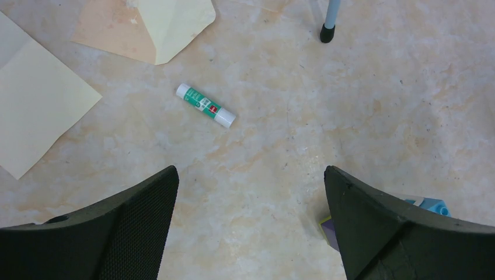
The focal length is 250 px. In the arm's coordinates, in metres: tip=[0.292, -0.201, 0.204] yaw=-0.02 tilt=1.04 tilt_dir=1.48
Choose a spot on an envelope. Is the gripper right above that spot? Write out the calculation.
Envelope: at (109, 29)
Spot straight below the gripper: (233, 177)
Offset right in the image ~ -0.172 m
Offset up in the image ~ 0.197 m
Image right, in the arm's axes = (cos(yaw), sin(yaw)) = (cos(-0.02), sin(-0.02)) = (1.000, -0.020)
Image up, in the arm's axes = (-sin(yaw), cos(yaw)) = (0.020, 1.000)
Move = offset right * image right + offset up * image up = -0.172 * (1.000, -0.020) + 0.197 * (0.020, 1.000) = (-0.168, 0.200) m
Goal = tip + move = (0.292, -0.201) + (-0.168, 0.200) = (0.124, -0.001) m
Length of the move = sqrt((-0.168)**2 + 0.200**2) = 0.261 m
Lined up (within 0.02 m)? 0.261 >= 0.02, so no
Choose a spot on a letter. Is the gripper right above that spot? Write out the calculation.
Letter: at (34, 111)
Spot straight below the gripper: (233, 177)
Offset right in the image ~ -0.252 m
Offset up in the image ~ 0.080 m
Image right, in the arm's axes = (cos(yaw), sin(yaw)) = (cos(-0.02), sin(-0.02)) = (1.000, -0.020)
Image up, in the arm's axes = (-sin(yaw), cos(yaw)) = (0.020, 1.000)
Move = offset right * image right + offset up * image up = -0.252 * (1.000, -0.020) + 0.080 * (0.020, 1.000) = (-0.250, 0.085) m
Goal = tip + move = (0.292, -0.201) + (-0.250, 0.085) = (0.042, -0.116) m
Length of the move = sqrt((-0.250)**2 + 0.085**2) = 0.264 m
Lined up (within 0.02 m)? 0.264 >= 0.02, so no
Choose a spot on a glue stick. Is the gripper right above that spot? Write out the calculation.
Glue stick: at (205, 105)
Spot straight below the gripper: (233, 177)
Offset right in the image ~ -0.039 m
Offset up in the image ~ 0.091 m
Image right, in the arm's axes = (cos(yaw), sin(yaw)) = (cos(-0.02), sin(-0.02)) = (1.000, -0.020)
Image up, in the arm's axes = (-sin(yaw), cos(yaw)) = (0.020, 1.000)
Move = offset right * image right + offset up * image up = -0.039 * (1.000, -0.020) + 0.091 * (0.020, 1.000) = (-0.037, 0.092) m
Goal = tip + move = (0.292, -0.201) + (-0.037, 0.092) = (0.255, -0.109) m
Length of the move = sqrt((-0.037)**2 + 0.092**2) = 0.099 m
Lined up (within 0.02 m)? 0.099 >= 0.02, so no
